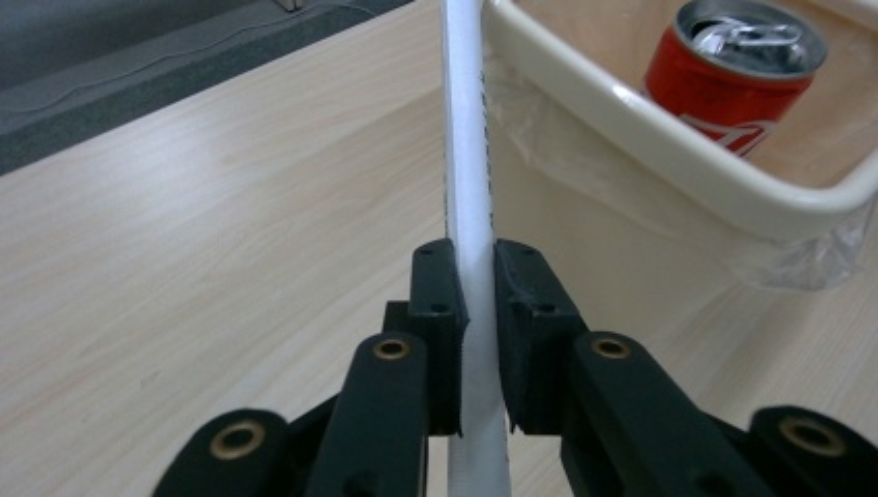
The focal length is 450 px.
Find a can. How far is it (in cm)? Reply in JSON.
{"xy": [736, 71], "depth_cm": 15.7}
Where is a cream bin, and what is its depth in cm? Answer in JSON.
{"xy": [665, 156], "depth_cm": 14.8}
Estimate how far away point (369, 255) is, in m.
0.289
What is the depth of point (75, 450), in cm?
22.0
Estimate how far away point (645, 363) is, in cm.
6.8
